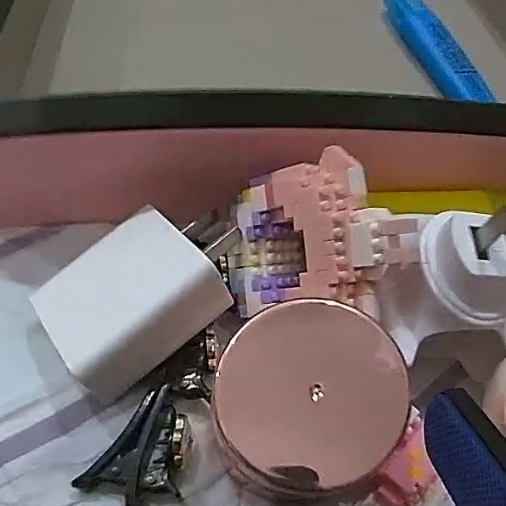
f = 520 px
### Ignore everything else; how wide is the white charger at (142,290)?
49 mm

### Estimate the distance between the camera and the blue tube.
241 mm

